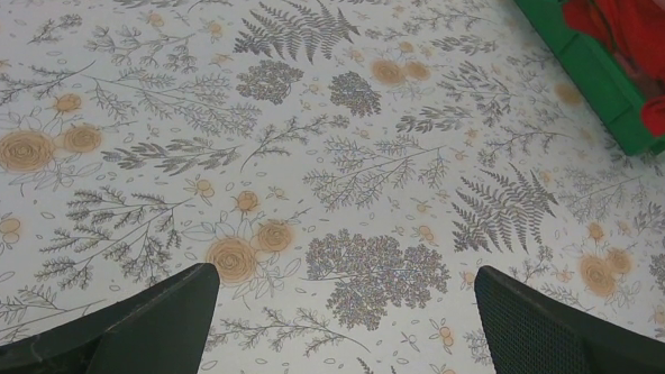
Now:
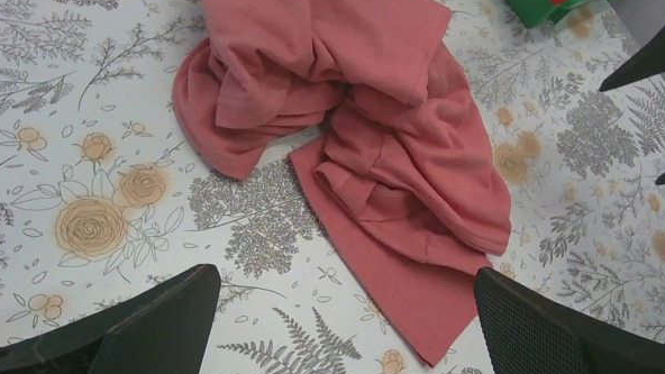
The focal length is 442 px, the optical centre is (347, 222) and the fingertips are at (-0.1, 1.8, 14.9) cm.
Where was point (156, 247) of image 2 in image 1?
[274, 286]
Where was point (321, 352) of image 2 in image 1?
out of view
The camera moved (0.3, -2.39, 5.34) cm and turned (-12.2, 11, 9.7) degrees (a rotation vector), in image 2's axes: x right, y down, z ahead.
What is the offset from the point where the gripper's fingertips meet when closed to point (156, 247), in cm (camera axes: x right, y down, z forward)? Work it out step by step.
Match in image 1: (274, 286)
Lens distortion: small
With the camera's turn undone = (274, 286) rotated by (12.2, -11, -9.7) degrees = (189, 212)
Parallax in y = 212 - 247 = -35 px
Pixels from centre = 212 - 222 = -10 px
Depth = (focal length × move down - pixels from centre × move ahead) / parallax = (442 × (-2.39) - (-10) × 5.34) / (-35) = (-1056.38 - (-53.4)) / (-35) = -1002.98 / (-35) = 28.7 cm
Right of the camera = (x - centre x) × depth / focal length = (156 - 347) × 28.7 / 442 = -12.4 cm
Down from the camera = (y - centre y) × depth / focal length = (247 - 222) × 28.7 / 442 = 1.6 cm
Offset = (right, down, depth) - fingertips = (-12.4, 1.6, 28.7) - (-0.1, 1.8, 14.9) = (-12.3, -0.2, 13.8) cm
Is that point where the fingertips would close? no
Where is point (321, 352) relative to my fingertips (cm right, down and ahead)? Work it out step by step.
Match in image 1: out of view, so can't triangulate
Depth by eye ≈ 30.1 cm
Right of the camera = (x - centre x) × depth / focal length = (321 - 347) × 30.1 / 442 = -1.8 cm
Down from the camera = (y - centre y) × depth / focal length = (352 - 222) × 30.1 / 442 = 8.9 cm
Offset = (right, down, depth) - fingertips = (-1.8, 8.9, 30.1) - (-0.1, 1.8, 14.9) = (-1.7, 7.1, 15.2) cm
Is that point where the fingertips would close? no
